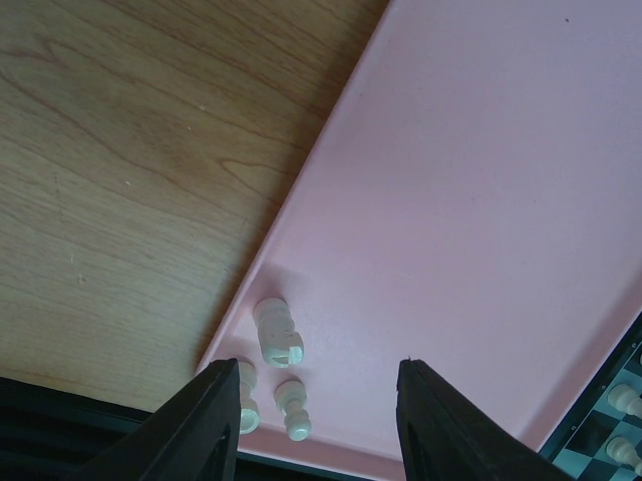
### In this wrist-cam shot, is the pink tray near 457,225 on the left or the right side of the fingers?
I'd say right.

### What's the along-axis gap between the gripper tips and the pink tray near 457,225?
Roughly 108 millimetres.

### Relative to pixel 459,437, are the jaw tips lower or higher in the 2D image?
The jaw tips are higher in the 2D image.

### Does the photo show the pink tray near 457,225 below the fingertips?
No.

